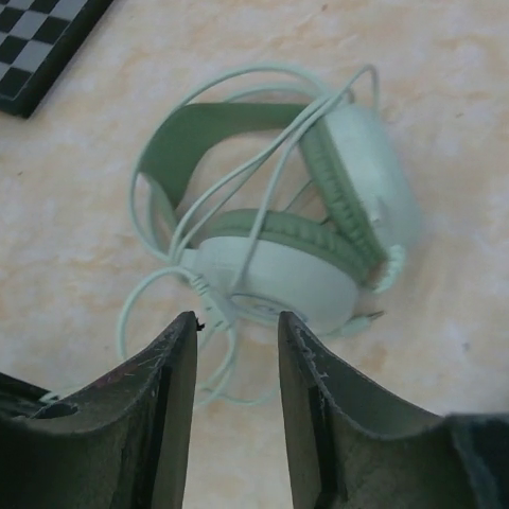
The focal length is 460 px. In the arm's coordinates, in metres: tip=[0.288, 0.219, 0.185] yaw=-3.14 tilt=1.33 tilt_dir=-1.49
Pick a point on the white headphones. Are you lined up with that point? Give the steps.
White headphones: at (274, 264)
Where the gripper would land if it went straight down: (313, 399)
Offset right in the image ≈ -0.004 m
Offset up in the image ≈ 0.053 m
Image right, in the arm's axes = (cos(yaw), sin(yaw)) = (cos(-3.14), sin(-3.14)) = (-1.000, -0.002)
Image up, in the arm's axes = (-sin(yaw), cos(yaw)) = (0.002, -1.000)
Move = offset right × image right + offset up × image up = -0.004 × (-1.000, -0.002) + 0.053 × (0.002, -1.000) = (0.004, -0.053) m
Target = tip + move = (0.288, 0.219) + (0.004, -0.053) = (0.292, 0.166) m
Length of the move = √(0.004² + (-0.053)²) = 0.053 m
Lined up (within 0.02 m)? 0.053 ≥ 0.02, so no
